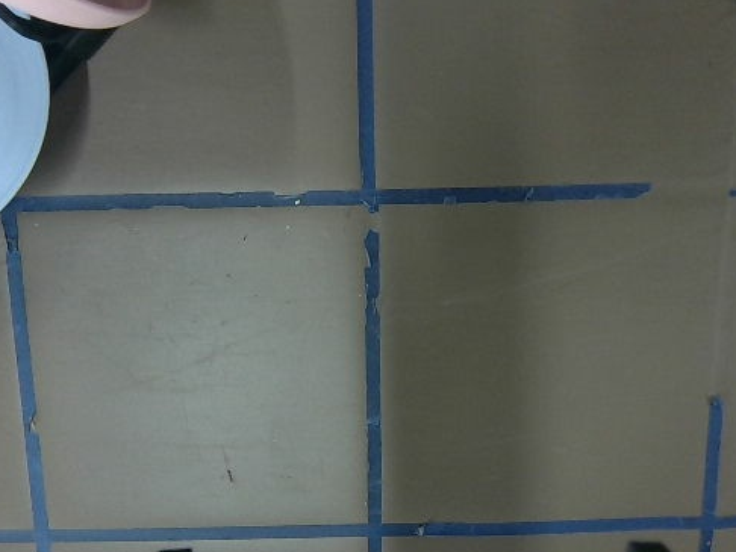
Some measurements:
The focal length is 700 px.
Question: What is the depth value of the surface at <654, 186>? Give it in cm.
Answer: Roughly 46 centimetres

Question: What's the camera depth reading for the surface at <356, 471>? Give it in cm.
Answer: Roughly 49 centimetres

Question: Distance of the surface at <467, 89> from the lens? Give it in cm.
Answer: Roughly 45 centimetres

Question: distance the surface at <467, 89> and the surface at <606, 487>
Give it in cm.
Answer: Roughly 29 centimetres

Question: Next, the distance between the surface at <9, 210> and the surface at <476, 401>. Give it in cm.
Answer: Roughly 34 centimetres

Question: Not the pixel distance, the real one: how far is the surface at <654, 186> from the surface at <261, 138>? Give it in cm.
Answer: Roughly 26 centimetres

